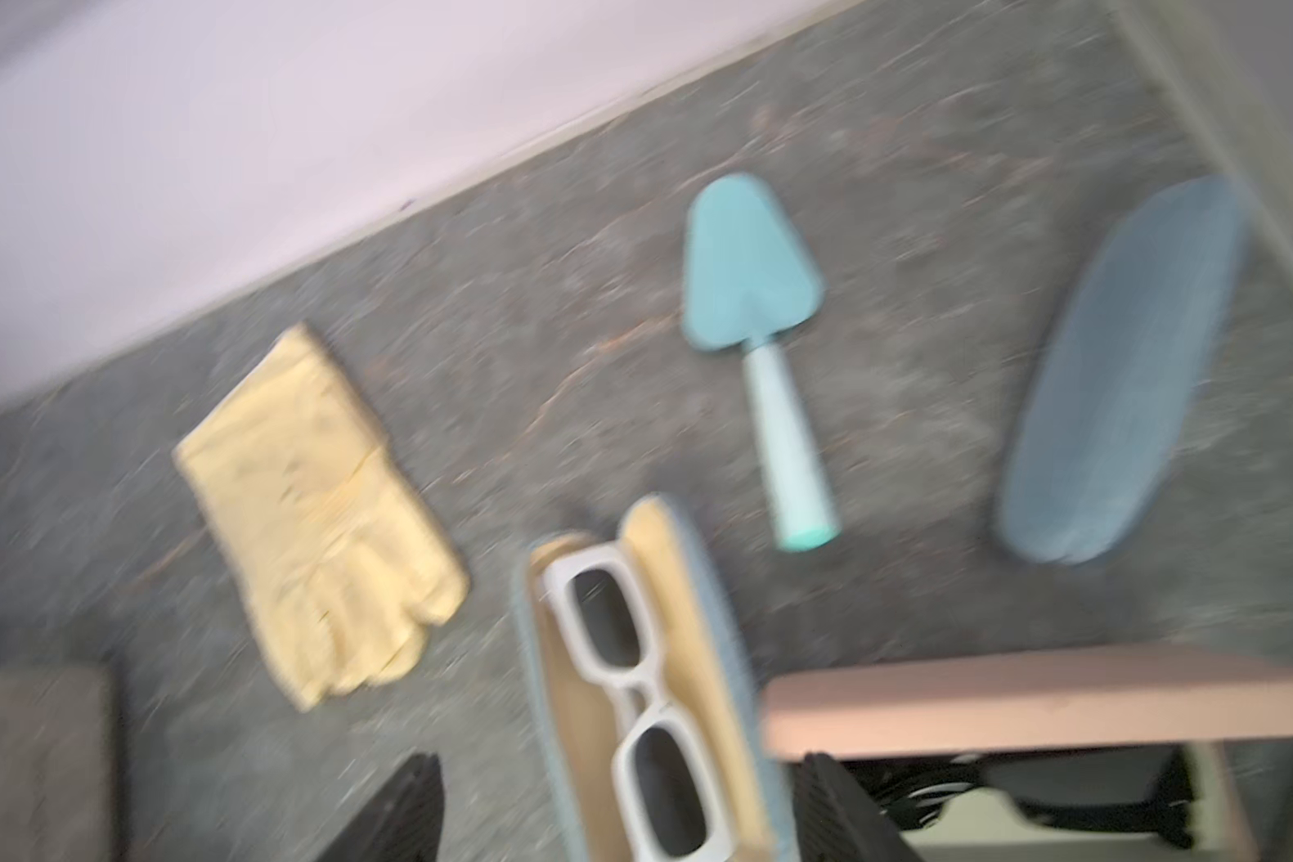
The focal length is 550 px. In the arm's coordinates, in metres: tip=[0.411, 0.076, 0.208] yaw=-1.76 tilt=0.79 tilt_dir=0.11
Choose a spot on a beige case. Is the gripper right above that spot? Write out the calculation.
Beige case: pixel (1134, 693)
Going straight down, the gripper lands at: (717, 708)
Error right in the image ≈ 0.130 m
Error up in the image ≈ 0.011 m
Image right, in the arm's axes = (cos(yaw), sin(yaw)) = (cos(-1.76), sin(-1.76)) = (-0.188, -0.982)
Image up, in the arm's axes = (-sin(yaw), cos(yaw)) = (0.982, -0.188)
Move = error right · image right + error up · image up = 0.130 · (-0.188, -0.982) + 0.011 · (0.982, -0.188) = (-0.014, -0.130) m
Target = tip + move = (0.411, 0.076) + (-0.014, -0.130) = (0.397, -0.054) m
Length of the move = √((-0.014)² + (-0.130)²) = 0.131 m
Lined up (within 0.02 m)? 0.131 ≥ 0.02, so no
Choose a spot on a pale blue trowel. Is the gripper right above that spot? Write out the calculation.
Pale blue trowel: pixel (752, 277)
Going straight down, the gripper lands at: (717, 708)
Error right in the image ≈ 0.027 m
Error up in the image ≈ 0.210 m
Image right, in the arm's axes = (cos(yaw), sin(yaw)) = (cos(-1.76), sin(-1.76)) = (-0.188, -0.982)
Image up, in the arm's axes = (-sin(yaw), cos(yaw)) = (0.982, -0.188)
Move = error right · image right + error up · image up = 0.027 · (-0.188, -0.982) + 0.210 · (0.982, -0.188) = (0.201, -0.066) m
Target = tip + move = (0.411, 0.076) + (0.201, -0.066) = (0.612, 0.010) m
Length of the move = √(0.201² + (-0.066)²) = 0.212 m
Lined up (within 0.02 m)? 0.212 ≥ 0.02, so no
